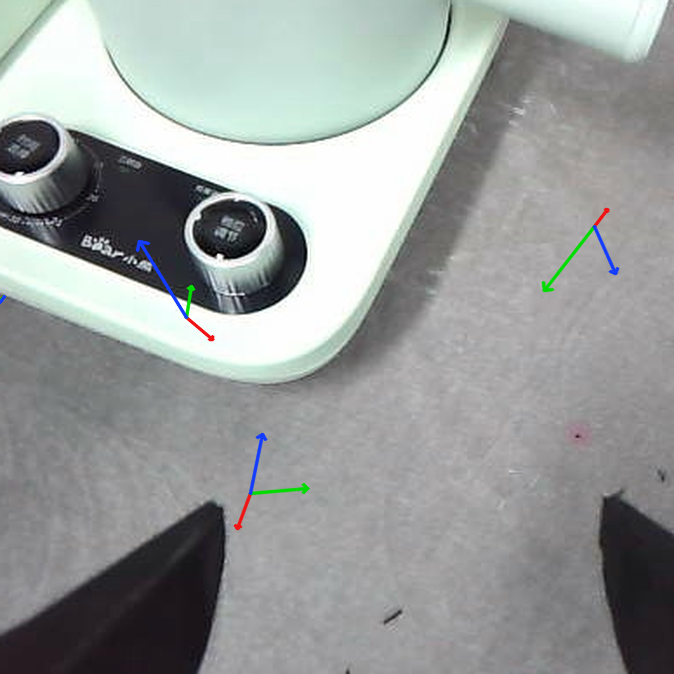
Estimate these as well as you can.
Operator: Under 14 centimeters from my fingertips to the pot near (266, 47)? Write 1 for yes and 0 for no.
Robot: 0
